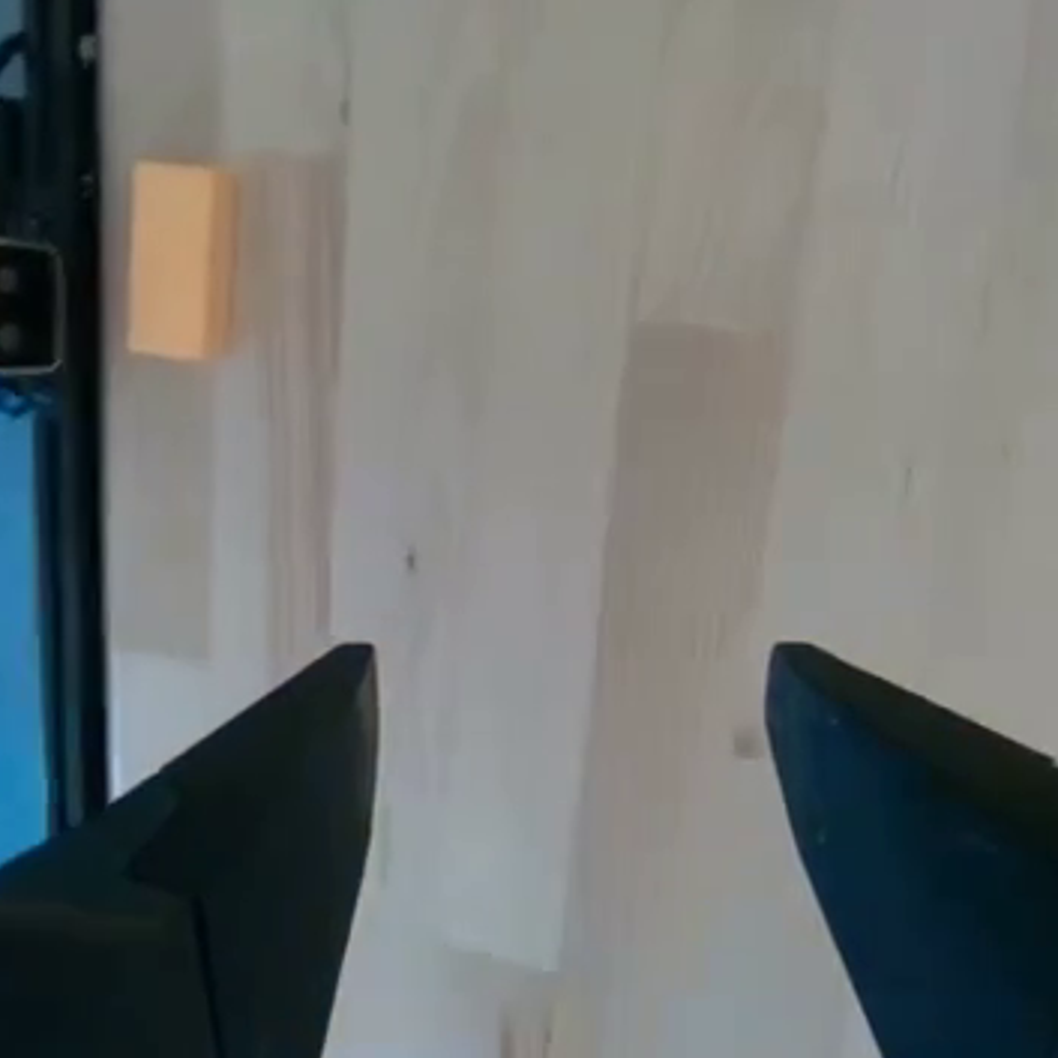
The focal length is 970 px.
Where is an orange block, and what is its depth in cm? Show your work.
Pixel: (184, 259)
Opposite edges: (178, 361), (186, 163)
Size in the image = √((186 - 178)² + (361 - 163)²) = 198 px
Physical size ≈ 6.5 cm
Depth = focal length × physical size / size in the image = 970 × 6.5 / 198 = 31.8 cm
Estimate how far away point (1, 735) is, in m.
1.45
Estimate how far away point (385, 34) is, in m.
0.30
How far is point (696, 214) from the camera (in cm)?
27.8
